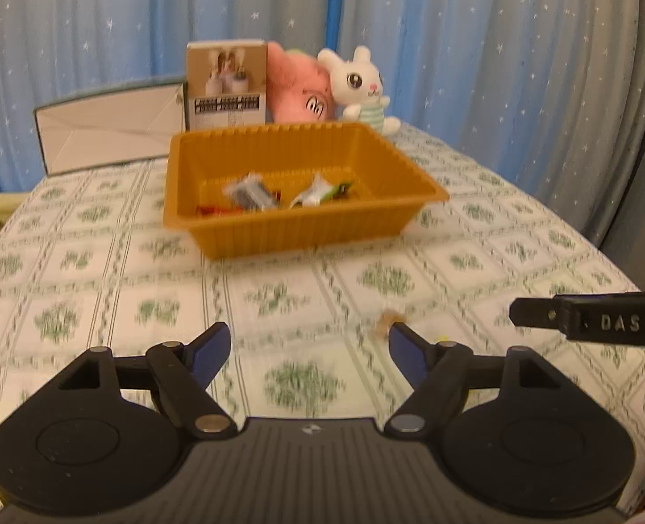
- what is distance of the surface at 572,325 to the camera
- Estimated at 0.138 metres.
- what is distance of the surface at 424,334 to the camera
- Estimated at 0.257 metres.
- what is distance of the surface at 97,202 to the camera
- Estimated at 0.364 metres.
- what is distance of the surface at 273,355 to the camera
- Estimated at 0.232 metres.
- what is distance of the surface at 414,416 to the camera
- Estimated at 0.064 metres.
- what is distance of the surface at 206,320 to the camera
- Estimated at 0.249 metres.
